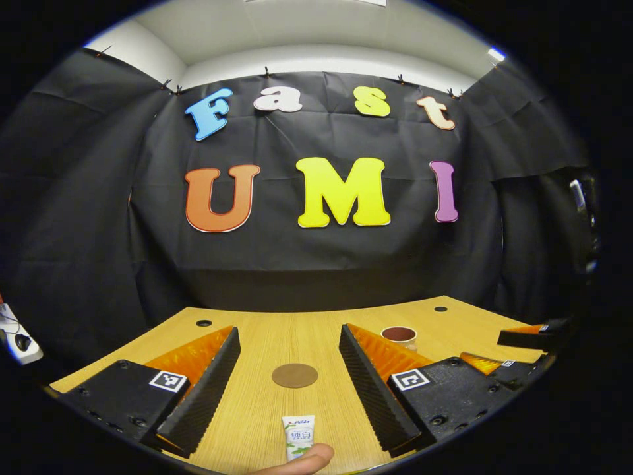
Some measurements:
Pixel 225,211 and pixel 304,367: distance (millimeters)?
Straight line: 593 mm.
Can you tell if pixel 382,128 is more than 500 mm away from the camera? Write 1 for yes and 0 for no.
1
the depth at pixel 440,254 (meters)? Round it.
Looks like 0.76 m.
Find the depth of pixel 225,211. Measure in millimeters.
The depth is 675 mm.
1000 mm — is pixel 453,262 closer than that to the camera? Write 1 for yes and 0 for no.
1
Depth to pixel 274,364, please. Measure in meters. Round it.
It's roughly 0.36 m from the lens.
